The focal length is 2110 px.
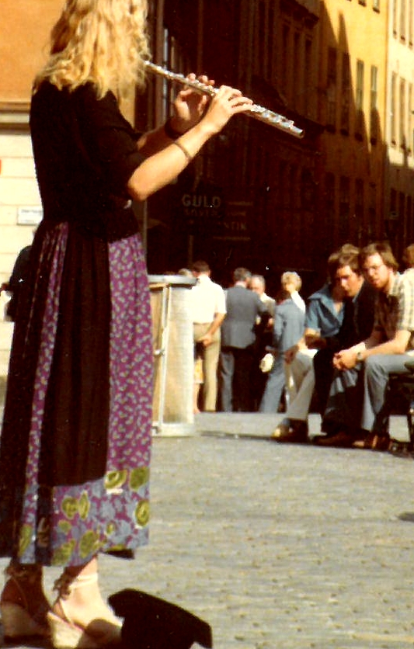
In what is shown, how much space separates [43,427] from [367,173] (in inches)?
2066

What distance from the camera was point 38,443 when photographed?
5.93 m

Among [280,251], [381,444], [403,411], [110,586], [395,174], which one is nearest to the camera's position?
[110,586]

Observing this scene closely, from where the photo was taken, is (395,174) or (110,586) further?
(395,174)

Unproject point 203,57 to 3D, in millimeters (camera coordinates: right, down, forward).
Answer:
(-70, -4841, 38201)

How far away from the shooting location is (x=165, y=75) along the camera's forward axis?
242 inches

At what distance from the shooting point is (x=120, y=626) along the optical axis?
237 inches

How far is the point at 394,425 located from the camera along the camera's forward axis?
1872 centimetres

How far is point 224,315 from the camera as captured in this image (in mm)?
22812

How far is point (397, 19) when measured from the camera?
204 feet

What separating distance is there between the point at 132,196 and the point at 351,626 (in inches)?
66.4

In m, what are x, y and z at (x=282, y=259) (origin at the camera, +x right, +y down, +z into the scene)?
(1.67, -1.44, 46.77)

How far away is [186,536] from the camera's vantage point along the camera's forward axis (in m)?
9.19

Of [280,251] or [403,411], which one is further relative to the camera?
[280,251]

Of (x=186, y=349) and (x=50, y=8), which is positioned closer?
(x=186, y=349)

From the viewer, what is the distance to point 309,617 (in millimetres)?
6764

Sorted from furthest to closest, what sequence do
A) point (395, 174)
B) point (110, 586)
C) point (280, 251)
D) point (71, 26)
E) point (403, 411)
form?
point (395, 174)
point (280, 251)
point (403, 411)
point (110, 586)
point (71, 26)

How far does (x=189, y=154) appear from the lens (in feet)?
19.1

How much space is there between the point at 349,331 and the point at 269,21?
106 ft

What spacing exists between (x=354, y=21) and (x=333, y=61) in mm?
2616

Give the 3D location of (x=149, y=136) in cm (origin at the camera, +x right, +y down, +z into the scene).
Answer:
(-17, -56, 626)

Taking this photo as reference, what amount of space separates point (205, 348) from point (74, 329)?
16775mm

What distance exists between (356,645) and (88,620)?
0.82 meters
